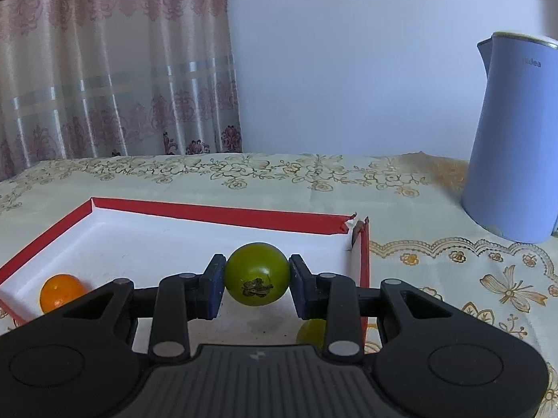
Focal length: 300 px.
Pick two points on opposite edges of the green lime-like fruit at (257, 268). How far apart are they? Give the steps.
True size ≈ 2.8 cm
Edges: (257, 242), (257, 306)
Size in the image = 306 - 242 = 64 px
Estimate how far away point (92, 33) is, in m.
0.72
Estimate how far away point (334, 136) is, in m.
1.02
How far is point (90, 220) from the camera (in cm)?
33.0
